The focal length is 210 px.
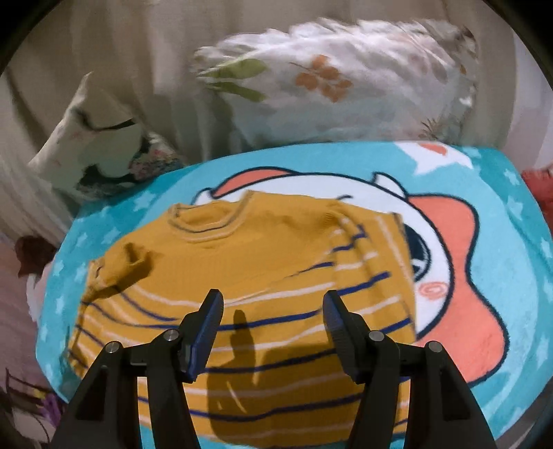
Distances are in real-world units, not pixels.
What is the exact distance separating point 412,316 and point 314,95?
0.303m

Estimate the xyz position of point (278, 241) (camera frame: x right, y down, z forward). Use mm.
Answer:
(6, 4, 219)

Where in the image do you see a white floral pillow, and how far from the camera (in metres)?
[346, 83], 0.232 metres

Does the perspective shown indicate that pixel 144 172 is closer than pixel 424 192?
No

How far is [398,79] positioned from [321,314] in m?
0.333

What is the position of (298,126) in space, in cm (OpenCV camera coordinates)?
(4.1, -18.2, 31.6)

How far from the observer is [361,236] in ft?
0.582

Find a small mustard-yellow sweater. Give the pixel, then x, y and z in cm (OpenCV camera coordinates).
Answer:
[242, 276], at (-3.1, 4.0, 20.9)

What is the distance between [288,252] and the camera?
0.209 metres

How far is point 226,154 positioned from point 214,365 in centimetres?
40.8

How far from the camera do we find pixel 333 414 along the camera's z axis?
103 mm

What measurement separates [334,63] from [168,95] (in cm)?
29.1

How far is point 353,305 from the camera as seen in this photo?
0.148m

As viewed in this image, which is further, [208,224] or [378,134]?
[378,134]

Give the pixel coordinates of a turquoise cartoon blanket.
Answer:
(501,276)

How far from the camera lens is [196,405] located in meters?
0.122

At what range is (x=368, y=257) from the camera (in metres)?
0.165

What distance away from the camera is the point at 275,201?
0.806 feet

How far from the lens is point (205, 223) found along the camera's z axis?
0.265 metres

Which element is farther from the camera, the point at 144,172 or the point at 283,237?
the point at 144,172
